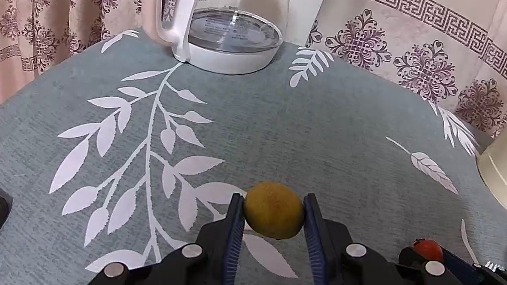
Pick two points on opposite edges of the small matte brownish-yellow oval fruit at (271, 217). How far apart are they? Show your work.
Actual span ≈ 2.6 cm
Edges: (269, 238), (277, 182)
Span in the image = √((277 - 269)² + (238 - 182)²) = 57 px
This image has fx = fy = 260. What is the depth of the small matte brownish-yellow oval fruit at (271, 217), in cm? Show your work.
Distance from the camera = focal length · actual span / span in the image = 260 · 2.6 / 57 = 11.9 cm
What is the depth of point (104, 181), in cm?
15.5
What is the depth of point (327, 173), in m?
0.221
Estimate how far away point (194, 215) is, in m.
0.161
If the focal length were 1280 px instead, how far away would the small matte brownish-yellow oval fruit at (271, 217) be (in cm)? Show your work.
Distance from the camera = focal length · actual span / span in the image = 1280 · 2.6 / 57 = 58.4 cm
